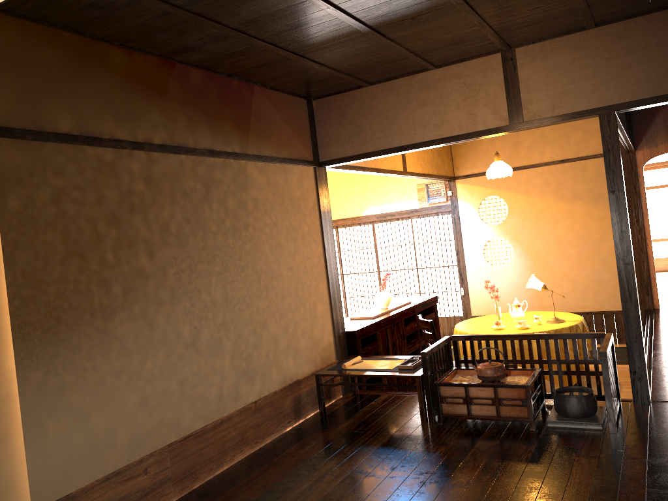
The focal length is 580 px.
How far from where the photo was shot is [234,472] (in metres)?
3.58

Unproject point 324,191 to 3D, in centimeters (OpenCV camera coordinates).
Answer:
(-8, -37, 511)

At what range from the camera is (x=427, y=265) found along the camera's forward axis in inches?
421

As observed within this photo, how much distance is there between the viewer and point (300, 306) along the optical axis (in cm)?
461

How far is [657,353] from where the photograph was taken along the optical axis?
5174 mm

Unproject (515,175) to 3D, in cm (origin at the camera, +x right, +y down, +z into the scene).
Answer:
(252, -82, 806)

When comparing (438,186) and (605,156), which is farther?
(438,186)

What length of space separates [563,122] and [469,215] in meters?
4.31

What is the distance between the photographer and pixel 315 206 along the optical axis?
498cm

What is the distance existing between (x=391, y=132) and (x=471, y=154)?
391cm

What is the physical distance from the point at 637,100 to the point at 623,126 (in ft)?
3.59

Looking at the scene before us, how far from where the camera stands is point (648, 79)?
3.83 meters

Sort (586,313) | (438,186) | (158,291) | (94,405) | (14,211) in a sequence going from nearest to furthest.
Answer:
(14,211), (94,405), (158,291), (586,313), (438,186)

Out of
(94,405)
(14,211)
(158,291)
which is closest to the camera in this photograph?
(14,211)

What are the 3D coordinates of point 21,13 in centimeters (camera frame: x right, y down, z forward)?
(-148, -105, 275)

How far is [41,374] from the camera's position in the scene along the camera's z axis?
8.79 feet

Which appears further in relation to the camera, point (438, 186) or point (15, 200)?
point (438, 186)

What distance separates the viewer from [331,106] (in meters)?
5.01

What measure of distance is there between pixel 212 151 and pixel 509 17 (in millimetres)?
2082

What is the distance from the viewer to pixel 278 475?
3.46 m

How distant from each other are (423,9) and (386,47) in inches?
24.4

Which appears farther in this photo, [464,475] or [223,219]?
[223,219]

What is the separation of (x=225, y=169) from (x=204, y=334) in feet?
3.74
